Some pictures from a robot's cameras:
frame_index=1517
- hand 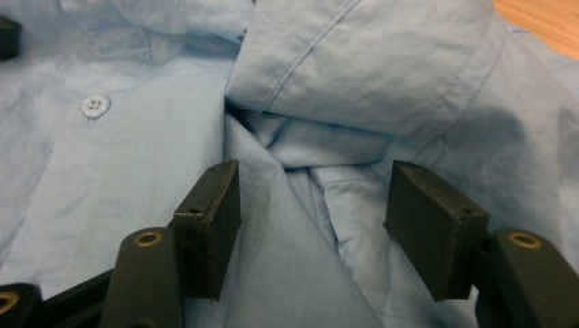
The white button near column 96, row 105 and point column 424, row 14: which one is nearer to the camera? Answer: Point column 424, row 14.
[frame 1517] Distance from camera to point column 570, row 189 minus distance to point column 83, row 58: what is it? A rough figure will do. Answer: -0.04m.
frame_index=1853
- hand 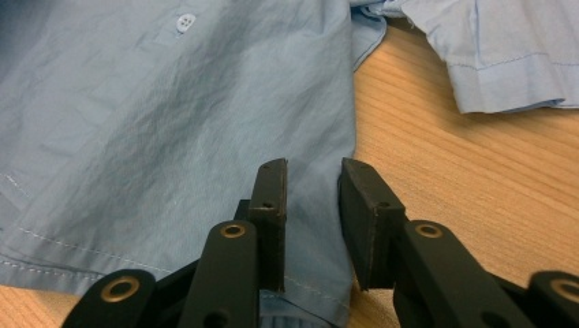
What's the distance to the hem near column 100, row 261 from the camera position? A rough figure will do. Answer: 0.09m.
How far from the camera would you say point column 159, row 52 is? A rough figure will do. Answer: 0.13m.
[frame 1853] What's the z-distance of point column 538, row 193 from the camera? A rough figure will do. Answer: 0.11m.
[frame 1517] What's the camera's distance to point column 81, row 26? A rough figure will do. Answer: 0.13m.
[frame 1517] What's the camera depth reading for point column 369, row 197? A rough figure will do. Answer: 0.09m.
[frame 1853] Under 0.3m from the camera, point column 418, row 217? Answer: Yes.
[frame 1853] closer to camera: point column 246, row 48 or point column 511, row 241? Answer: Point column 511, row 241.
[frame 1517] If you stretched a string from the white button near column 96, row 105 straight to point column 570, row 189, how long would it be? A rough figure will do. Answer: 0.16m.
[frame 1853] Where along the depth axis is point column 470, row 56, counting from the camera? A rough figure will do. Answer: 0.13m.
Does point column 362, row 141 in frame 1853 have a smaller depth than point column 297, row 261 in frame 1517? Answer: No.
